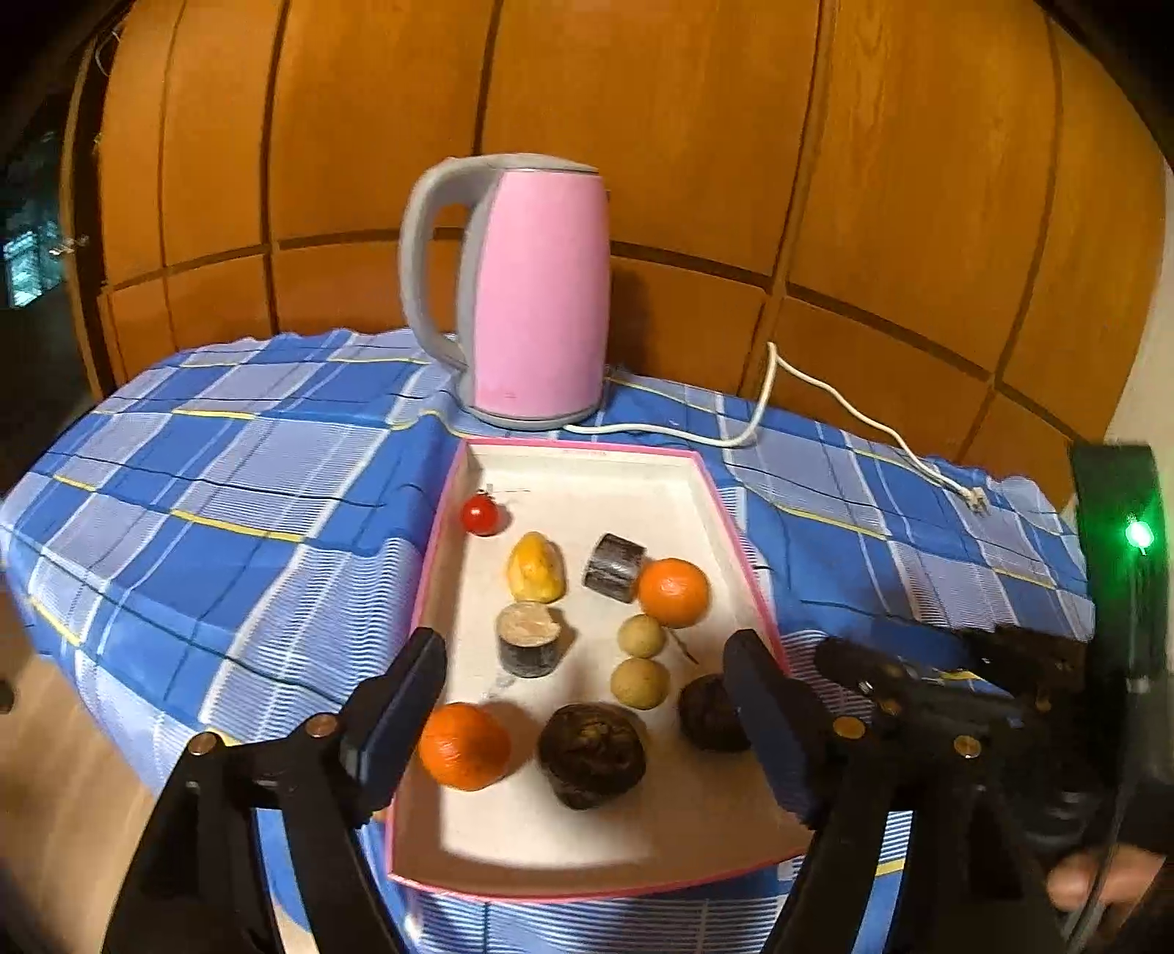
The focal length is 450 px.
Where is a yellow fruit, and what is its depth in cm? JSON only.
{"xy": [536, 574], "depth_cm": 24.9}
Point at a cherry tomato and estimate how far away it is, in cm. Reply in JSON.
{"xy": [478, 514], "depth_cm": 28.5}
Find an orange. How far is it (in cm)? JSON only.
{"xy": [462, 746], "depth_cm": 15.5}
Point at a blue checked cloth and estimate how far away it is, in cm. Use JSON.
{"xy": [213, 548], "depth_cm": 25.3}
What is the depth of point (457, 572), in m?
0.268
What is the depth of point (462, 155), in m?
0.413
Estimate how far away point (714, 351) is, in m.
0.523
